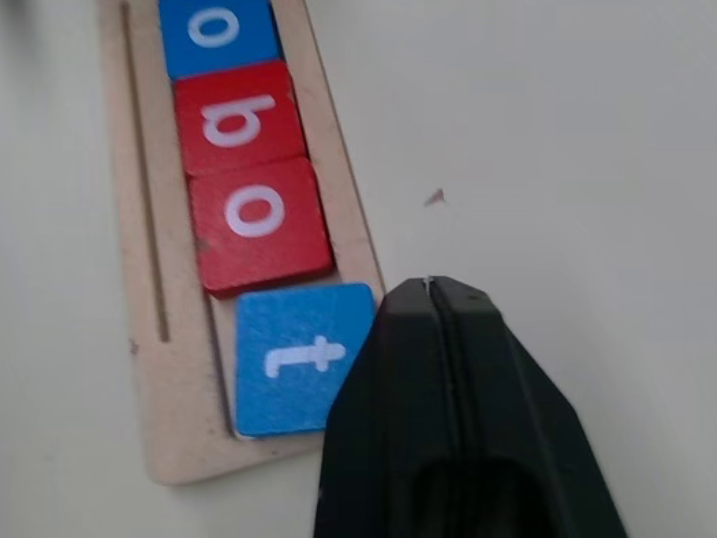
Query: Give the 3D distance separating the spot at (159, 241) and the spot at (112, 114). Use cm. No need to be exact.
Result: About 4cm.
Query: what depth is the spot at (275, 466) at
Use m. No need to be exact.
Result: 0.11m.
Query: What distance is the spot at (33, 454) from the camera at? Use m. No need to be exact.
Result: The camera is 0.12m from the spot at (33, 454).
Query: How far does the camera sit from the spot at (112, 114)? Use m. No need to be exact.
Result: Somewhere near 0.14m.
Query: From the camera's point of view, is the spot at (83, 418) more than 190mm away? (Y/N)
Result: N
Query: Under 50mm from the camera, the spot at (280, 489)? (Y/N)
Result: N
